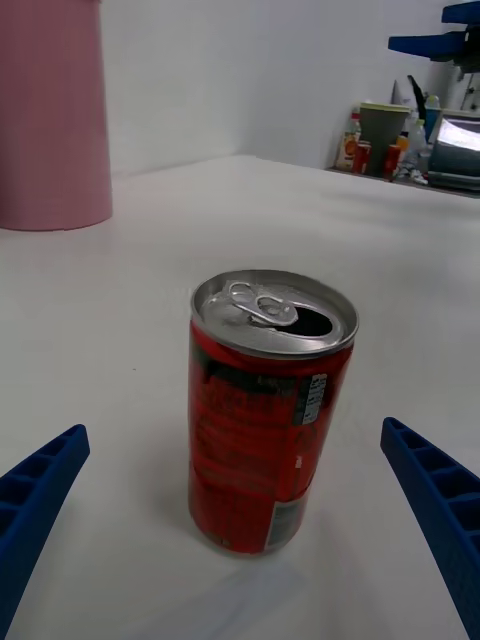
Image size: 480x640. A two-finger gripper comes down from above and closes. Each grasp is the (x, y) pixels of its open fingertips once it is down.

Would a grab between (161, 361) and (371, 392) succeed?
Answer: Yes

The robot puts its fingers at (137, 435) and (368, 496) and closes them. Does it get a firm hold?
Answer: No

